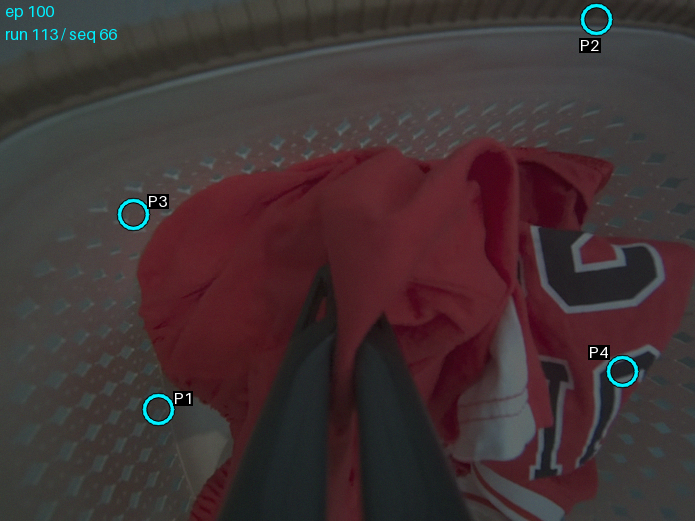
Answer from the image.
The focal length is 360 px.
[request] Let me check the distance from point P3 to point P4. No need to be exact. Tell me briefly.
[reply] Estimated: 18 centimetres.
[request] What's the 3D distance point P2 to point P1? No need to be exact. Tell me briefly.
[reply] Roughly 25 centimetres.
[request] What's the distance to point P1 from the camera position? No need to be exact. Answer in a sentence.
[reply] It's 19 centimetres away.
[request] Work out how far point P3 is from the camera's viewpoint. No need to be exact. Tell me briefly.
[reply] 13 centimetres, roughly.
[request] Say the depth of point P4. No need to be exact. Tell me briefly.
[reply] Close to 12 centimetres.
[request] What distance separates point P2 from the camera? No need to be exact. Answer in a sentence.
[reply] I'd estimate 10 centimetres.
